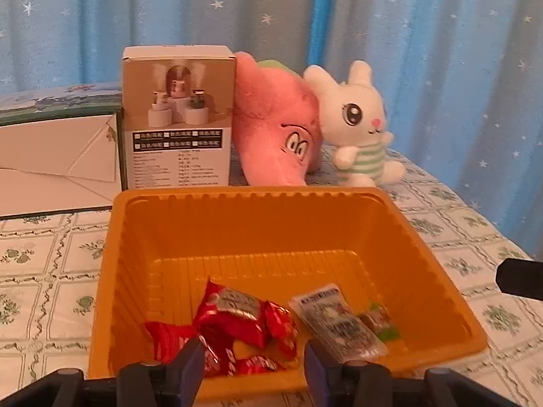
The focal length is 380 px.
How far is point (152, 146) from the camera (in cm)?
44.2
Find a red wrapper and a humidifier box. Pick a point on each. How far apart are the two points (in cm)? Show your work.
Red wrapper: at (233, 313), depth ≈ 28.6 cm
Humidifier box: at (177, 90), depth ≈ 40.8 cm
Offset in the image plane ≈ 24.8 cm
Depth offset = 40.8 - 28.6 = 12.2 cm
Distance = √(offset in the image plane² + depth offset²) = √(24.8² + 12.2²) = 27.6 cm
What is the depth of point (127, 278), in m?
0.282
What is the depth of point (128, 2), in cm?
58.9
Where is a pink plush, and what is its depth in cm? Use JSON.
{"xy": [275, 122], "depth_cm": 47.9}
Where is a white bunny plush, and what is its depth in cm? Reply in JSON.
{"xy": [352, 108], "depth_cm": 45.7}
